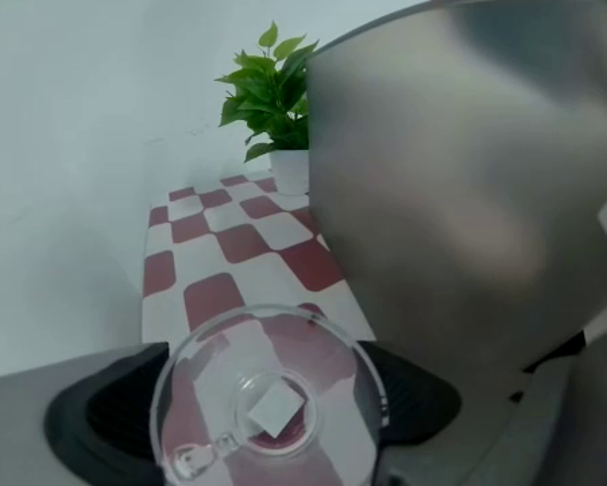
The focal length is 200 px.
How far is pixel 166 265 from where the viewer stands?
24.8 centimetres

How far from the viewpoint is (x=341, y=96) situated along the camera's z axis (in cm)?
16.4

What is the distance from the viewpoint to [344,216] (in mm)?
219

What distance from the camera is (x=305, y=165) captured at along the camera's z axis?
0.36 meters

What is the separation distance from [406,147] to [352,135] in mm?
67

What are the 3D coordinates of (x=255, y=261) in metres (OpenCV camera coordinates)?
(-0.063, 0.024, 0.262)

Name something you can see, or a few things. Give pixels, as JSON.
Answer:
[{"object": "clear round plastic cup", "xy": [269, 470]}]

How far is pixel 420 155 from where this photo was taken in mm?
105

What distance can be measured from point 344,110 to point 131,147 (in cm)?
51.5

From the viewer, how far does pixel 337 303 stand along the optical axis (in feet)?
0.70

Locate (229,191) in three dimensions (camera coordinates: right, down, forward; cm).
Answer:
(-16.8, -12.4, 44.6)

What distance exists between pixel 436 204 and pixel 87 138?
25.59 inches

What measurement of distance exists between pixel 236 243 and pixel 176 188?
0.36 metres

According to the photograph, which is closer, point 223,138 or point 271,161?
point 271,161

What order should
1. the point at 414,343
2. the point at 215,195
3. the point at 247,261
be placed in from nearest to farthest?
the point at 414,343 → the point at 247,261 → the point at 215,195

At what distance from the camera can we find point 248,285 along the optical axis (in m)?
0.23

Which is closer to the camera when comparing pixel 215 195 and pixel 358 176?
pixel 358 176

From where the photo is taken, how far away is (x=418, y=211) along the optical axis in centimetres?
11.6
